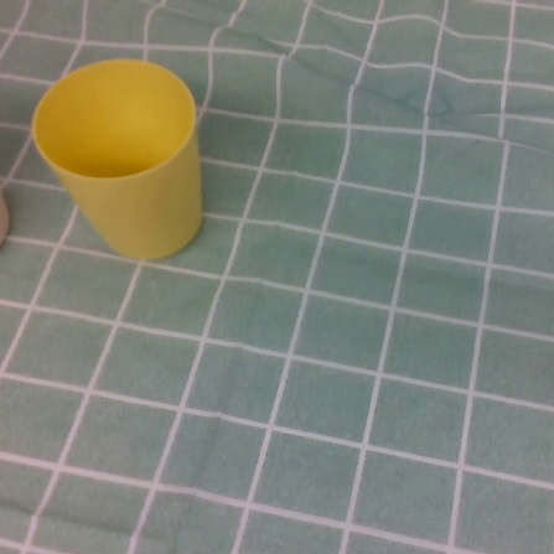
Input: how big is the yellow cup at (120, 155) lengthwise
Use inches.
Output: 4.1 inches
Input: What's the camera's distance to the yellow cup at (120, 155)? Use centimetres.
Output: 41.9 centimetres
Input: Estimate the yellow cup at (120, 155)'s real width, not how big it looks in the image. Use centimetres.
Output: 7.4 centimetres
